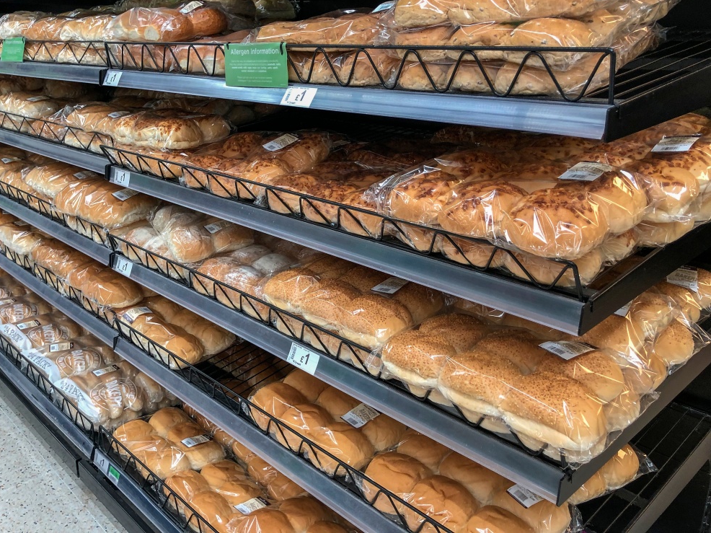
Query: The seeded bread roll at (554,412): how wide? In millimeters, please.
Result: ~73 mm
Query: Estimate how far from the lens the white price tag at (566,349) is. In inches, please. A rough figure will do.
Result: ~35 in
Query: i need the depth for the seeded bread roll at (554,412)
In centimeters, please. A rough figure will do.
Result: ~79 cm
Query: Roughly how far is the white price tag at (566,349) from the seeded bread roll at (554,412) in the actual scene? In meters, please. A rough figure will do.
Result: ~0.11 m
